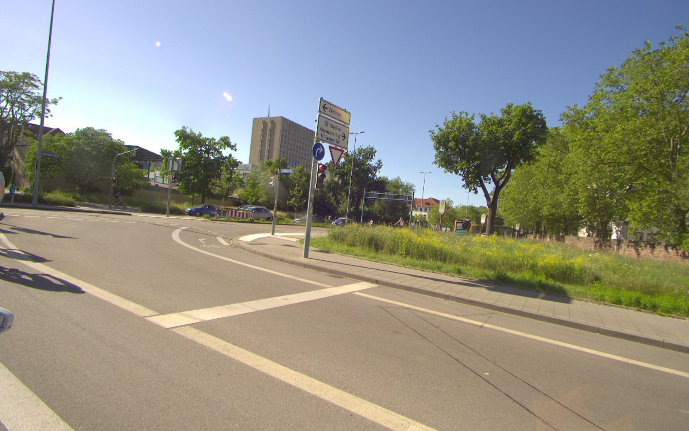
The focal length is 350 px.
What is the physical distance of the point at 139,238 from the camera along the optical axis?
12798 millimetres

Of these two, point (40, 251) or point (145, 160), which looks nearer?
point (40, 251)

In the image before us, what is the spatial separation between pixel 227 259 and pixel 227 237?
6.47 metres

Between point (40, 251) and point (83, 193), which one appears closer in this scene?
point (40, 251)

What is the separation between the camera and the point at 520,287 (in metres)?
10.5

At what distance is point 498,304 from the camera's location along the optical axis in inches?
327

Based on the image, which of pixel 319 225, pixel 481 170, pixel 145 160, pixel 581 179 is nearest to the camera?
pixel 481 170

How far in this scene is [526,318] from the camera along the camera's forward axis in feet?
25.3

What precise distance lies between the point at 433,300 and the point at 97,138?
4379 cm

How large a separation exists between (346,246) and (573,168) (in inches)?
1118

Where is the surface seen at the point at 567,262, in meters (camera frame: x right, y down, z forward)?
(7.39, 1.19, 11.83)

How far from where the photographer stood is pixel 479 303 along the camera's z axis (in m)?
8.30

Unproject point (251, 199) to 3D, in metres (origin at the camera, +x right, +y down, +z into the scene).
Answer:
(-16.86, -4.34, 63.35)

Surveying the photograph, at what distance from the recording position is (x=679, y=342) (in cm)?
666

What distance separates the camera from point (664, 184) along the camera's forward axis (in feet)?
98.7

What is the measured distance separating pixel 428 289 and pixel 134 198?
153 ft

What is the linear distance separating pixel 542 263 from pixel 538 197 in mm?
34805

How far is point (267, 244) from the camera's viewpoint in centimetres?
1508

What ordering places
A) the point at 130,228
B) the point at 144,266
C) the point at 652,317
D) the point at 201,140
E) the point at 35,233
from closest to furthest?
1. the point at 144,266
2. the point at 652,317
3. the point at 35,233
4. the point at 130,228
5. the point at 201,140

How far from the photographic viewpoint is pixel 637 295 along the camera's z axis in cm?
935

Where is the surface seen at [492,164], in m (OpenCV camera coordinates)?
(10.21, -4.09, 24.69)

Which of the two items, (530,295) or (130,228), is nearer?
(530,295)

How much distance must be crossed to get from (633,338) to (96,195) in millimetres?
51680
